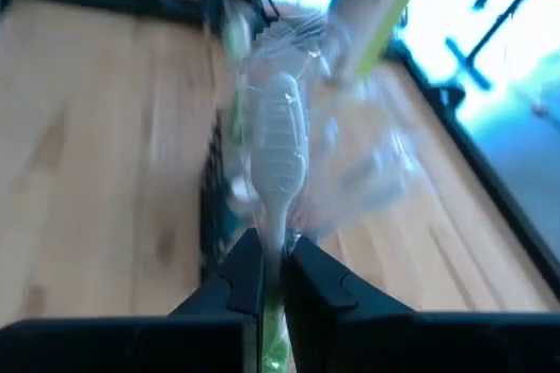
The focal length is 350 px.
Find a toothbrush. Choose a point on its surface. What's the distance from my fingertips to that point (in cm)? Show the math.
Where the fingertips would meet: pixel (274, 239), depth ≈ 10.9 cm
Toothbrush: pixel (278, 127), depth ≈ 9.6 cm
Forward = object depth - fingertip depth = 9.6 - 10.9 = -1.3 cm
Right of the fingertips ≈ 0.0 cm
Down from the fingertips ≈ -3.3 cm
Straight-line distance = √(forward² + right² + down²) = √((-1.3)² + 0.0² + (-3.3)²) = 3.5 cm
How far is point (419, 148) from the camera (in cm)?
55.2
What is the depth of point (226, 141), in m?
0.317
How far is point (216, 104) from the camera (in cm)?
49.6
